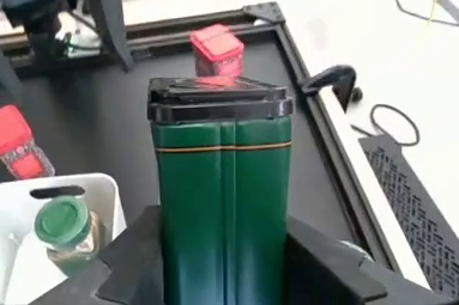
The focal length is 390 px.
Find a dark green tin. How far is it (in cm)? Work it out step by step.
Pixel: (221, 200)
Opposite edges: (162, 224), (287, 224)
Apparent size = 287 - 162 = 125 px
Actual size ≈ 2.8 cm
Depth = focal length · actual size / apparent size = 390 · 2.8 / 125 = 8.7 cm
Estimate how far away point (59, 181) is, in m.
0.388
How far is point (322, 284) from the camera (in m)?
0.070
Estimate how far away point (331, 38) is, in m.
2.128
